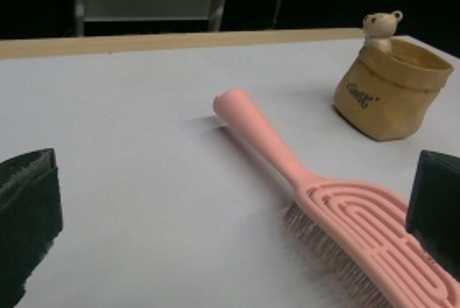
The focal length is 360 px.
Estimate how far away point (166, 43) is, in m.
0.498
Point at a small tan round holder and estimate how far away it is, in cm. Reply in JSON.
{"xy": [386, 91], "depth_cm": 31.5}
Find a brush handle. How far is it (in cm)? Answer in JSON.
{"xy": [237, 109], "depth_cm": 27.7}
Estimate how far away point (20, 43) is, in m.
0.420
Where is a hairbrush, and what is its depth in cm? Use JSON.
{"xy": [345, 214], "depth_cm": 20.3}
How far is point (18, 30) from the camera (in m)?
1.358
